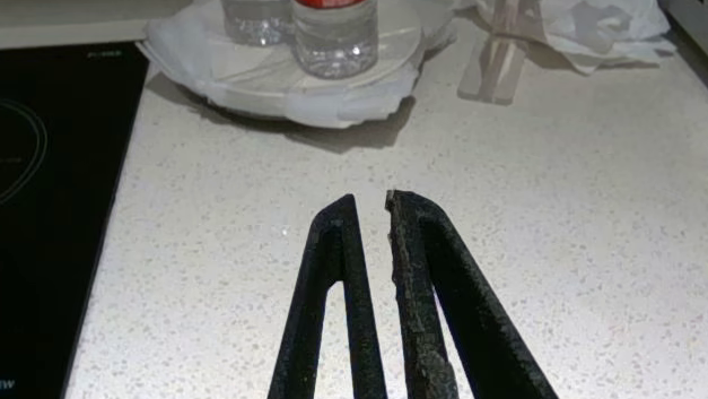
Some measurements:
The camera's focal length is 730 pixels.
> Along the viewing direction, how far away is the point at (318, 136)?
~0.542 meters
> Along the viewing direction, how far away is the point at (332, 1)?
~0.513 meters
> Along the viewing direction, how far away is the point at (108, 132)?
~0.544 meters
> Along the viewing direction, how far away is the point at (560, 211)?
~0.475 meters
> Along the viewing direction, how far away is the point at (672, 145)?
~0.529 meters
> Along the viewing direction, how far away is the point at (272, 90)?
~0.538 meters
